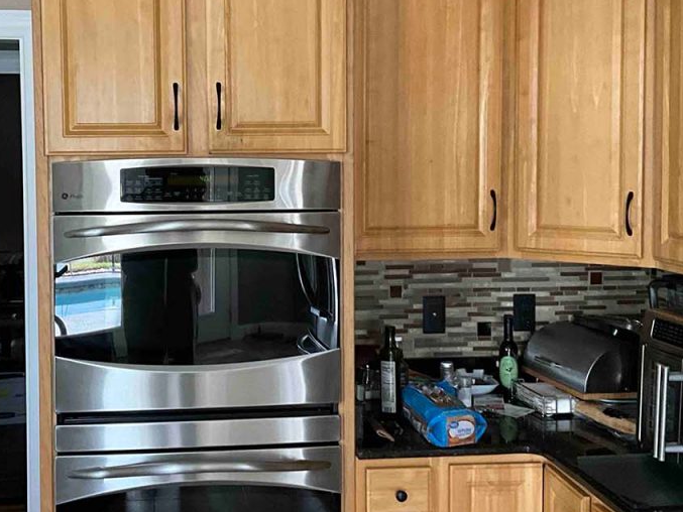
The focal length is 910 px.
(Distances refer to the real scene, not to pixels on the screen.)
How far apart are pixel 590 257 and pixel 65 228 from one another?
1410mm

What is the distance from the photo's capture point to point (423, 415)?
2553mm

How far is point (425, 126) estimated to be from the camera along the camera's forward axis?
2.59 m

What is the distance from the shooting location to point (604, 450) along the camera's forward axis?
2501 mm

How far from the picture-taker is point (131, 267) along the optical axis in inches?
87.4

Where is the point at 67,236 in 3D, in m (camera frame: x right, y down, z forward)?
(-0.67, -0.05, 2.18)

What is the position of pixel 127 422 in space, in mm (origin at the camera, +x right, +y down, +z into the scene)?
(-535, 418, 2270)

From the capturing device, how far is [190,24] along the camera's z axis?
87.3 inches

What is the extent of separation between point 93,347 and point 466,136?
1187mm

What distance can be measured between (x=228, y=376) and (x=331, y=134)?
663 mm

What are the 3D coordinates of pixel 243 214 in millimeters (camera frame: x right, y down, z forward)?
(-244, -104, 2253)

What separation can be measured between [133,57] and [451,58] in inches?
35.8

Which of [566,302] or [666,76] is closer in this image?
[666,76]

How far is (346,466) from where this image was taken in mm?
2401

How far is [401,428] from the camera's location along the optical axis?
2590 millimetres

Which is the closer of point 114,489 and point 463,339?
point 114,489

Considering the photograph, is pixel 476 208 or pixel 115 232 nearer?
pixel 115 232

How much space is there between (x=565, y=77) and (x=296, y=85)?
77cm

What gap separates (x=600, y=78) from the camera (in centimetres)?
249

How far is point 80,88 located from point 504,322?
5.08 ft

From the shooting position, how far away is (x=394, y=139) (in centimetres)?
258
